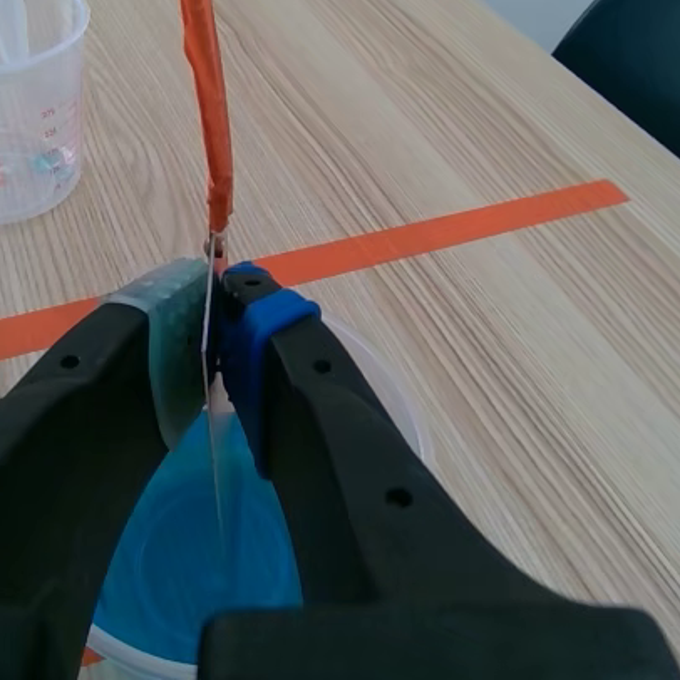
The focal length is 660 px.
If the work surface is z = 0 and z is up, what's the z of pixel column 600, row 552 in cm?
About 0.0 centimetres
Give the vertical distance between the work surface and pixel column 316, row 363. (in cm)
About 14.5 centimetres
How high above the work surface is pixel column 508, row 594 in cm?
About 16.4 centimetres
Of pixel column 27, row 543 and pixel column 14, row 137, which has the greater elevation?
Pixel column 27, row 543
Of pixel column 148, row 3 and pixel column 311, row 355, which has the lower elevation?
Pixel column 148, row 3
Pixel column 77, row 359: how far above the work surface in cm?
About 14.2 centimetres
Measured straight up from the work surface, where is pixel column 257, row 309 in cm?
About 14.0 centimetres
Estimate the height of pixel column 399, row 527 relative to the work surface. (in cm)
About 16.0 centimetres
